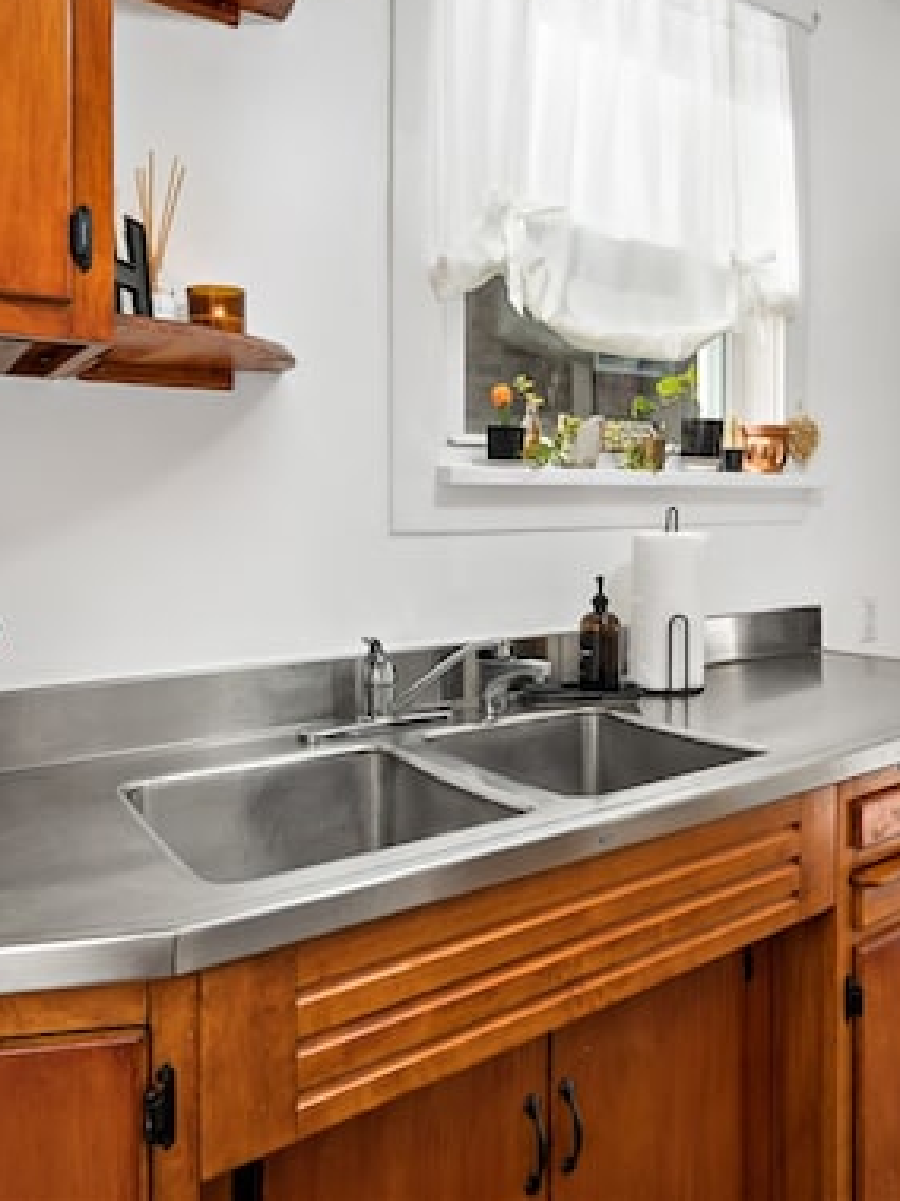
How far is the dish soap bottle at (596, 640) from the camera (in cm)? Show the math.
Edge pixels: (599, 574), (599, 692)
Real span ≈ 22.2 cm
Span in the image = 692 − 574 = 118 px
Focal length ≈ 990 px
Depth = focal length × real span ÷ span in the image = 990 × 22.2 ÷ 118 = 186.3 cm
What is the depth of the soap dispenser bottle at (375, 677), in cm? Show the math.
Edge pixels: (377, 637), (377, 719)
Real span ≈ 13.3 cm
Span in the image = 719 − 637 = 82 px
Depth = focal length × real span ÷ span in the image = 990 × 13.3 ÷ 82 = 160.6 cm
